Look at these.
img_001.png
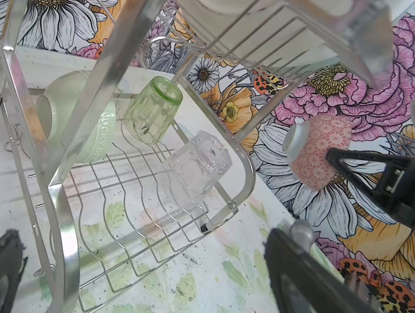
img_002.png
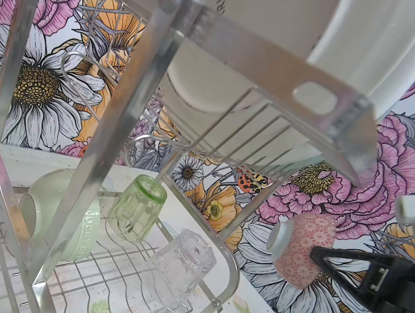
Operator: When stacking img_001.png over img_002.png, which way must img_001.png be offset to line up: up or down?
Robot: down
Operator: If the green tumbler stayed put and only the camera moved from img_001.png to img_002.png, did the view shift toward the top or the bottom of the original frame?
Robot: the top
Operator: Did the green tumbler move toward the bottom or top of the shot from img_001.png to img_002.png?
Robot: bottom
